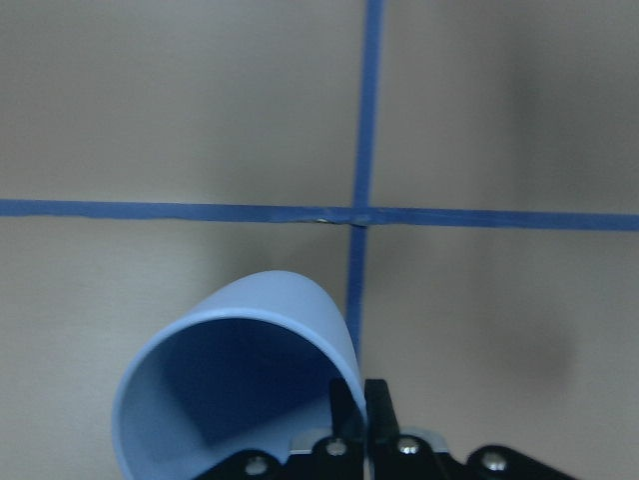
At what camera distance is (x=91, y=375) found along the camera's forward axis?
0.271m

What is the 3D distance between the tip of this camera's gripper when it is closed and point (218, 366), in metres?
0.080

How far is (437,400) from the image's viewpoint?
27.3cm

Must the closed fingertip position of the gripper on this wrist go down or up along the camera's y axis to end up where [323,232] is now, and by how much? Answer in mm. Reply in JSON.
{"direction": "up", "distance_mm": 63}

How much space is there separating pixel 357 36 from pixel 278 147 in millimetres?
78

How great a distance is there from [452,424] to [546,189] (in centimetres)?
14.9

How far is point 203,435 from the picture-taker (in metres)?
0.179

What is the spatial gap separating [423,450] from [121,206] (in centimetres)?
22.2

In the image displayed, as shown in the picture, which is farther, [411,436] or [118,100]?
[118,100]

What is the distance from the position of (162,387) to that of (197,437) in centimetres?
2.5

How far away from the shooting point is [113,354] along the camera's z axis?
0.270m

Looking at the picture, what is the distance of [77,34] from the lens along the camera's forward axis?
265 mm

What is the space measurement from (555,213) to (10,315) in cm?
32.4

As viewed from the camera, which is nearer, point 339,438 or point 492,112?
point 339,438

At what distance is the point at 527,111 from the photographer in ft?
0.881

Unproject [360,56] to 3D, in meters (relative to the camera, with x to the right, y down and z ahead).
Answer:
(0.022, -0.107, 0.267)

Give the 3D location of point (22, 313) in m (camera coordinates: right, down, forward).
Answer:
(-0.175, 0.042, 0.269)

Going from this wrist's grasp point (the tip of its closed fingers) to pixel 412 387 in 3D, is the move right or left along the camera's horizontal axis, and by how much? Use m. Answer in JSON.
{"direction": "right", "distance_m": 0.041}

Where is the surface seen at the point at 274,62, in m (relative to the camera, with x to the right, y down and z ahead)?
(-0.028, -0.103, 0.266)

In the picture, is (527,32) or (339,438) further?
(527,32)

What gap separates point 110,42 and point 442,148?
0.201m

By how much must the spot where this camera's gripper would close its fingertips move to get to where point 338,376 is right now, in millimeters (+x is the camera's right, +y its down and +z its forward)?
(-5, 6, 57)

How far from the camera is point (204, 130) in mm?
267

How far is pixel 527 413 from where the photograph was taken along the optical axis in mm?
274

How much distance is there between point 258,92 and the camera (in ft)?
0.875
